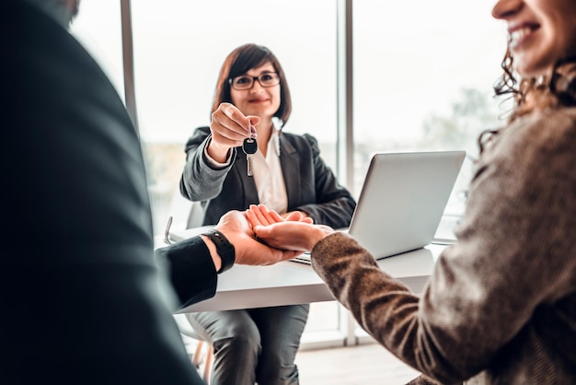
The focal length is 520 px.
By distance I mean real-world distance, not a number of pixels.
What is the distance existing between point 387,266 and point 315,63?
5.36 feet

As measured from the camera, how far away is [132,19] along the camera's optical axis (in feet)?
7.77

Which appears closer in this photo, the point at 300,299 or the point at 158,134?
the point at 300,299

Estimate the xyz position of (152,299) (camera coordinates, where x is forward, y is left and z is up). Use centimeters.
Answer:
(45, 12, -9)

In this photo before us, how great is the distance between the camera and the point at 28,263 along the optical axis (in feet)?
1.33

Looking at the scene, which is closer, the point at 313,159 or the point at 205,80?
the point at 313,159

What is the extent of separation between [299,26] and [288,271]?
1.74m

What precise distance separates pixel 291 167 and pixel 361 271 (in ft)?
3.97

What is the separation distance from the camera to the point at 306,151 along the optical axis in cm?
207

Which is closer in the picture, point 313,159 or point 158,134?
point 313,159

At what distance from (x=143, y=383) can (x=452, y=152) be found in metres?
1.09

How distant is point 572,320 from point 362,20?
7.60 feet

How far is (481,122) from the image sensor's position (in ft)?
9.82

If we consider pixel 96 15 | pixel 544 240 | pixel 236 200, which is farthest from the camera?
pixel 96 15

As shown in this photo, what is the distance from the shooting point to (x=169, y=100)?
2.51 meters

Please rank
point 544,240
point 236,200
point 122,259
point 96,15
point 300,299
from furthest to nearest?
point 96,15, point 236,200, point 300,299, point 544,240, point 122,259

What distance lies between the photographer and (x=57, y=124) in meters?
0.41

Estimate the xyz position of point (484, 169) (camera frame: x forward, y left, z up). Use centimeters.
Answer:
(63, -24, 3)

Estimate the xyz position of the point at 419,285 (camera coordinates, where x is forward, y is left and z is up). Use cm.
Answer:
(120, -30, -22)

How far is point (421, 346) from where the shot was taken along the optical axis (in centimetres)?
68

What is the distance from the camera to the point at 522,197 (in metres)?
0.57

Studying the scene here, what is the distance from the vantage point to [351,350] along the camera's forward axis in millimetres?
2717

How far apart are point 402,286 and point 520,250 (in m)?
0.25
